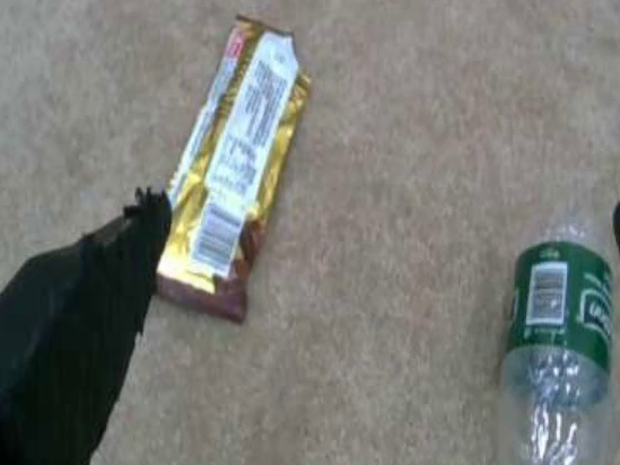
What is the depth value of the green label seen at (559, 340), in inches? About 11in.
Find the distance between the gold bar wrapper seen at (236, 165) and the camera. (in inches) That's 14in.
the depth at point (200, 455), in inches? Close to 12in.
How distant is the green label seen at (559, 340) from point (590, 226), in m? 0.14m
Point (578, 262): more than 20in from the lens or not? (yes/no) No
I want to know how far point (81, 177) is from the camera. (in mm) I'd say 373mm.
